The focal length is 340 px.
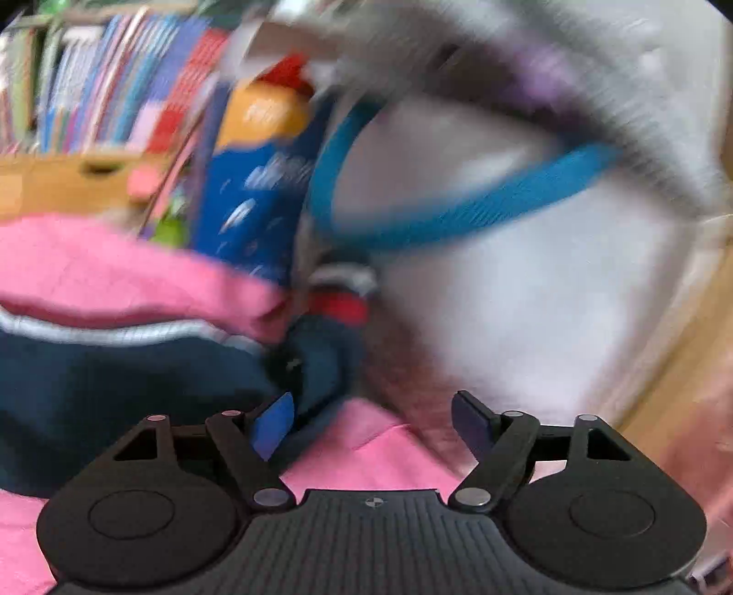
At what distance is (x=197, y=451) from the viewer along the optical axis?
0.08 m

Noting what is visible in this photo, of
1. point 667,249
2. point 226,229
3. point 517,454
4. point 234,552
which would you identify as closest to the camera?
point 234,552

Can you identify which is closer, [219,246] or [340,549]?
[340,549]

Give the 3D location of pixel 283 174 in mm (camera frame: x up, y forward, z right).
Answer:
(123, 279, -80)

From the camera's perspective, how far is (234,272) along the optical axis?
296 millimetres

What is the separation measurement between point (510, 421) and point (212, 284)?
268mm

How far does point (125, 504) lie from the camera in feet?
0.14

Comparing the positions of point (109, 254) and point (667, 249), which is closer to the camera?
point (667, 249)

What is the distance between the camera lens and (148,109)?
362 mm

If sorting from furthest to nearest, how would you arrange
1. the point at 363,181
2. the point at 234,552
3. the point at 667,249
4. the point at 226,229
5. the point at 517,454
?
the point at 226,229, the point at 363,181, the point at 667,249, the point at 517,454, the point at 234,552

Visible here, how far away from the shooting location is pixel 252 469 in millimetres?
63

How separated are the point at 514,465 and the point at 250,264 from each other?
0.29 meters

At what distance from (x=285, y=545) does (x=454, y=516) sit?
29 mm

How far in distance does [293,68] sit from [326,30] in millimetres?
68

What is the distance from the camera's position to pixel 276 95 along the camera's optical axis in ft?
0.78

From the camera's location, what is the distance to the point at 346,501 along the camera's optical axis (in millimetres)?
55

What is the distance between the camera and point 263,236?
29.9 centimetres

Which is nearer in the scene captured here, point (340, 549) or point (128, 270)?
point (340, 549)

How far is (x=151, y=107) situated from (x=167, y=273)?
322 millimetres

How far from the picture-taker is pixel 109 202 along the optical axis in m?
0.36

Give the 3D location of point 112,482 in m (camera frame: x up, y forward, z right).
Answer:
(-0.033, 0.046, -0.051)

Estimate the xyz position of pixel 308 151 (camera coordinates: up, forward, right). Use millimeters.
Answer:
(143, 276, -59)

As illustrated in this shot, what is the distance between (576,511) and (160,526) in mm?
72
